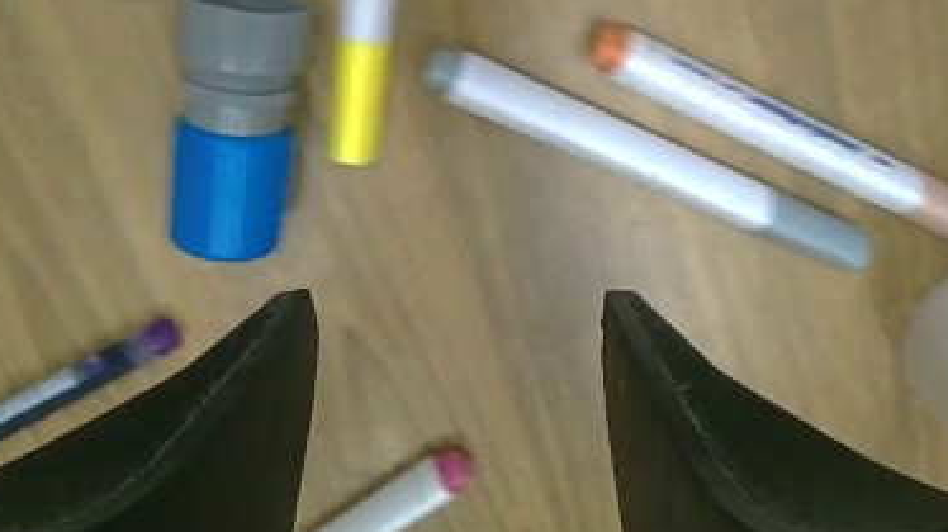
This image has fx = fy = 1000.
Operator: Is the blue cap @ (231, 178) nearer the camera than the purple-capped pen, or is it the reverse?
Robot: the blue cap
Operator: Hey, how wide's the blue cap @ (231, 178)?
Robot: approx. 26 mm
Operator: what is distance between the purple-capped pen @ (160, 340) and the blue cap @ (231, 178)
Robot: approx. 62 mm
